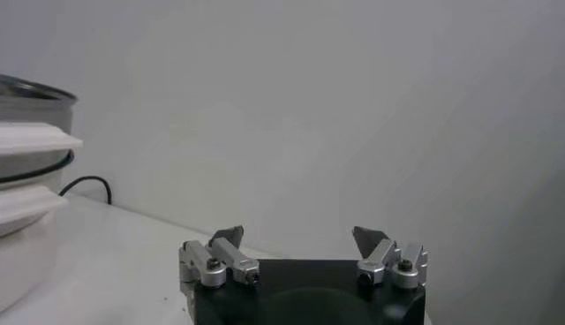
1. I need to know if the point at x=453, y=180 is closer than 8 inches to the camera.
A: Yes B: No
B
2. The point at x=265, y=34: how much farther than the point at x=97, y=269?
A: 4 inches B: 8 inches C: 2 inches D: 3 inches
A
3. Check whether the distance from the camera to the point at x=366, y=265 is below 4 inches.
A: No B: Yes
A
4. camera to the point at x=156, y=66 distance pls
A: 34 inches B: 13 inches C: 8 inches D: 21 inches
D
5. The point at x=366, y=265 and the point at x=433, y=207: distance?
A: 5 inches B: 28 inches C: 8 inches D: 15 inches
D
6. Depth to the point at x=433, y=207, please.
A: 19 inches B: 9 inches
A
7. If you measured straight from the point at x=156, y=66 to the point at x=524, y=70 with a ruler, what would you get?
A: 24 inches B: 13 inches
A
